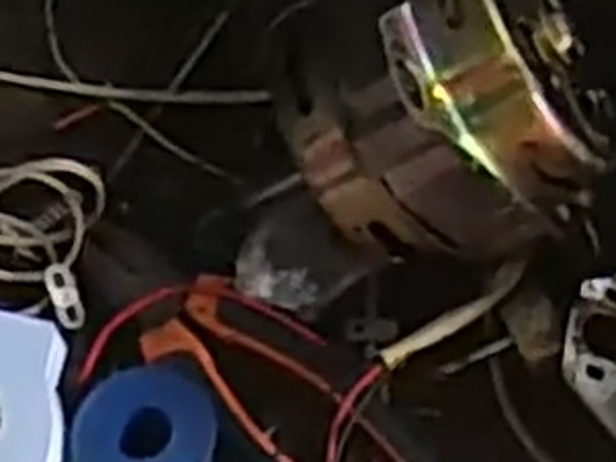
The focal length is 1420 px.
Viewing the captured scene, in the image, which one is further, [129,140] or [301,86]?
[129,140]

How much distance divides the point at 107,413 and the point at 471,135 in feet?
0.580

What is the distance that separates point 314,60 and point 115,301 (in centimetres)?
13.7

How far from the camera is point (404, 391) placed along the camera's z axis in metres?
0.565

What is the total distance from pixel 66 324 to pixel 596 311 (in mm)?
215

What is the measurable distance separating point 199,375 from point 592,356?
0.496ft

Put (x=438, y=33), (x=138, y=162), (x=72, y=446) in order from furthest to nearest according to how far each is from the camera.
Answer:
(x=138, y=162) > (x=72, y=446) > (x=438, y=33)

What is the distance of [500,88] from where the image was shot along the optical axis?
48.9cm

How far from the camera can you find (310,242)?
573mm

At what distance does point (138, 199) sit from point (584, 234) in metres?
0.188

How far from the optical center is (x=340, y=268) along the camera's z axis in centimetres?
57.5

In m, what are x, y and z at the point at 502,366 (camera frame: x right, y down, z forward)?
(0.078, 0.055, 0.567)

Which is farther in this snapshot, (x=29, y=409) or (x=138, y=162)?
(x=138, y=162)

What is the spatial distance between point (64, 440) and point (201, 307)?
0.248 ft

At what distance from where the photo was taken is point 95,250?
0.596 metres

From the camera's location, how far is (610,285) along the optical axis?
53.0cm

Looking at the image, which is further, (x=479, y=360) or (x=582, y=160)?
(x=479, y=360)

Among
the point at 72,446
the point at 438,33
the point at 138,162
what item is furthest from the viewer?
the point at 138,162

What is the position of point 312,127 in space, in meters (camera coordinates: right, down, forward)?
(0.002, -0.038, 0.520)

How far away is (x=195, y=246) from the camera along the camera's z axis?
578 mm

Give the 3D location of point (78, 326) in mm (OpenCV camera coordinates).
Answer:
(-94, 39, 586)

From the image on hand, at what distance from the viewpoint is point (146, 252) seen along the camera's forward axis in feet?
1.936

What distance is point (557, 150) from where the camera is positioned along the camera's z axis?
503 millimetres
